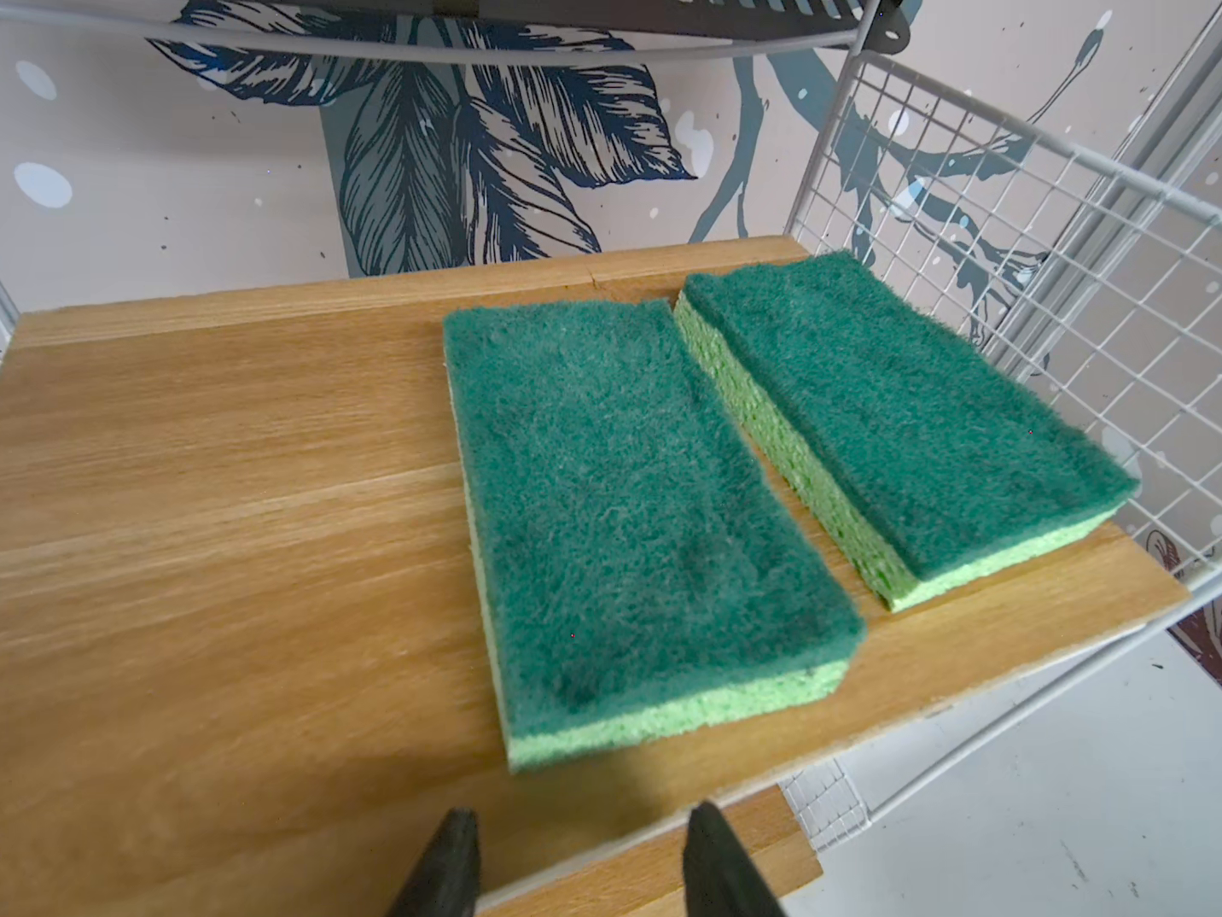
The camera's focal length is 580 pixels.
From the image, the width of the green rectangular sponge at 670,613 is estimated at 66 mm.
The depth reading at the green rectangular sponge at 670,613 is 108 mm.
